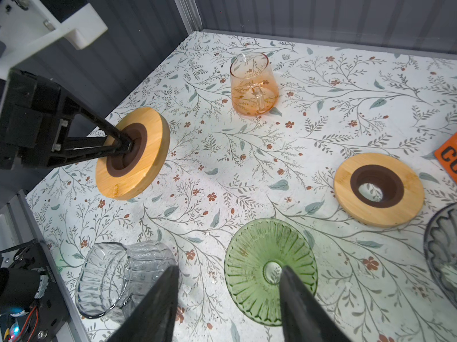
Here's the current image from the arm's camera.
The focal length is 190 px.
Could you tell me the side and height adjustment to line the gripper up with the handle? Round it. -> right by 0.06 metres, up by 0.05 metres
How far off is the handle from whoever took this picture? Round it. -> 0.35 metres
